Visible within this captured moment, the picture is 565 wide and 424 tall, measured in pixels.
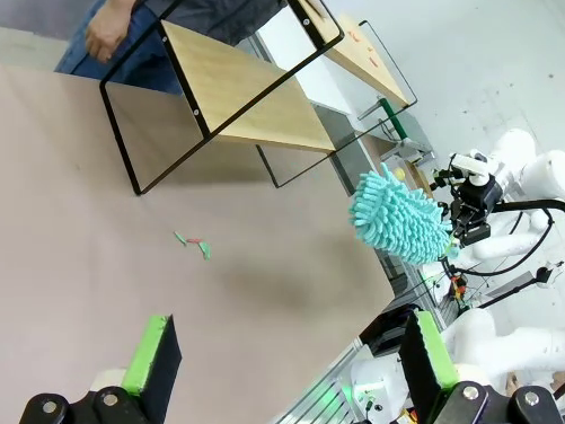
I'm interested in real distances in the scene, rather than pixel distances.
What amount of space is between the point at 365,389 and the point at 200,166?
2.324ft

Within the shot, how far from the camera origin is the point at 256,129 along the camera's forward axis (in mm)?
589

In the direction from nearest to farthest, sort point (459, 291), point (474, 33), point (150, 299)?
1. point (150, 299)
2. point (459, 291)
3. point (474, 33)

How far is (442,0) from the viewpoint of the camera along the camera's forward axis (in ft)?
9.578

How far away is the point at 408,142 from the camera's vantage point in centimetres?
217.2

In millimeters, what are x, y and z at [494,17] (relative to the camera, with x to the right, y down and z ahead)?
(1947, -1750, 3077)

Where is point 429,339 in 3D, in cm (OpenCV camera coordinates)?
(4.5, 3.9, 11.5)

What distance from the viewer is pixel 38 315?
1.210 ft

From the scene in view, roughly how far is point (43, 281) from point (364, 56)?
1.726 ft

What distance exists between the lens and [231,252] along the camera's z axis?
2.238 feet

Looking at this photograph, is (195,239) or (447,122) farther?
(447,122)

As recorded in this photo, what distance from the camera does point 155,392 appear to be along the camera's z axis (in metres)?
0.104

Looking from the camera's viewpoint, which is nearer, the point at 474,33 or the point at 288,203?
the point at 288,203

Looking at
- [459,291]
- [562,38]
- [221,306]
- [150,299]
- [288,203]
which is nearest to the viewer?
[150,299]

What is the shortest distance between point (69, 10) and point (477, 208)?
97.10 inches

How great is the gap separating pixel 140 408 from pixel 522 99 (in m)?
3.751

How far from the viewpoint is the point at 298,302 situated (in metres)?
0.769

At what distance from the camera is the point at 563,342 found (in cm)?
78.1

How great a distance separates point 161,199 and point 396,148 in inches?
75.52

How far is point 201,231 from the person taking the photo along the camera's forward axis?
0.644m

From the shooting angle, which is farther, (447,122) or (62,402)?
(447,122)

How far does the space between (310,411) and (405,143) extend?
1.650 meters

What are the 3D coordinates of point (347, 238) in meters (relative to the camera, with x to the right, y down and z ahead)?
(0.176, 0.071, 1.090)
